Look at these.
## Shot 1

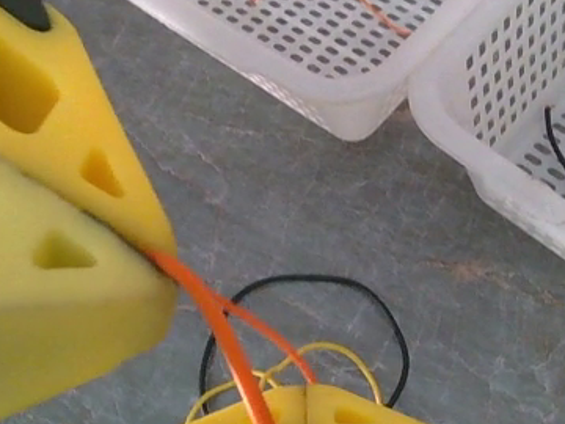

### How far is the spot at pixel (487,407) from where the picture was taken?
31.0 centimeters

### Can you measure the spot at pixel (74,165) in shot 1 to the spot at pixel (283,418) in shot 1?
4.1 centimeters

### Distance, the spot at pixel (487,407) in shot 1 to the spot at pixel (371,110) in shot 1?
16.6 centimeters

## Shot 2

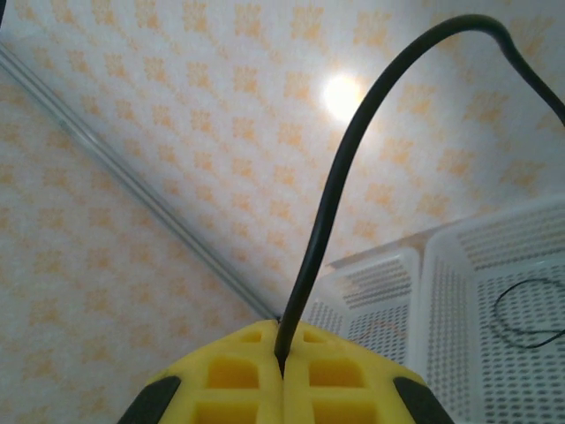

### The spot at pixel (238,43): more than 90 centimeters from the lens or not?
No

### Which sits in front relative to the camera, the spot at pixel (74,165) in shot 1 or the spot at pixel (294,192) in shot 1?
The spot at pixel (74,165) in shot 1

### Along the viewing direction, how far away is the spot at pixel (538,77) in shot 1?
35.0 centimeters

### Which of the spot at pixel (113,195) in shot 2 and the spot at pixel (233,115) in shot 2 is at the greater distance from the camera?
The spot at pixel (113,195) in shot 2

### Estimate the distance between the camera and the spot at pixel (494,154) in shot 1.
25.4 centimeters

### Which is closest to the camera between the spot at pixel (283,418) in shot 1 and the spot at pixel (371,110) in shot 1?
The spot at pixel (283,418) in shot 1

